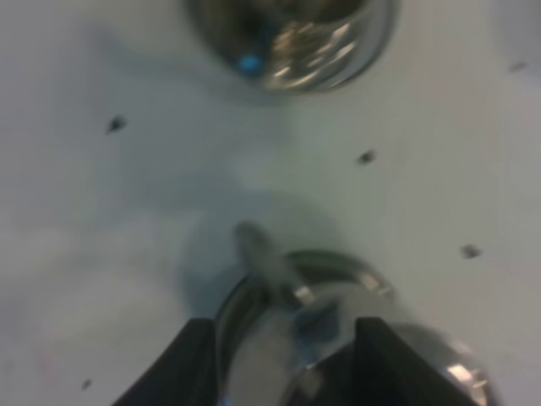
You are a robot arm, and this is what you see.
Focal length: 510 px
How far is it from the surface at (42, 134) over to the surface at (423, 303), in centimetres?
approx. 19.2 cm
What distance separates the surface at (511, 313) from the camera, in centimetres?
approx. 26.7 cm
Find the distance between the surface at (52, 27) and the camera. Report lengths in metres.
approx. 0.213 m
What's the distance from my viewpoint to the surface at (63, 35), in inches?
approx. 8.4 in
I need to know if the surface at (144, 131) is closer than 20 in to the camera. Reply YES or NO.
YES
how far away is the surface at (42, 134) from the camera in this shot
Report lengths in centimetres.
approx. 21.4 cm
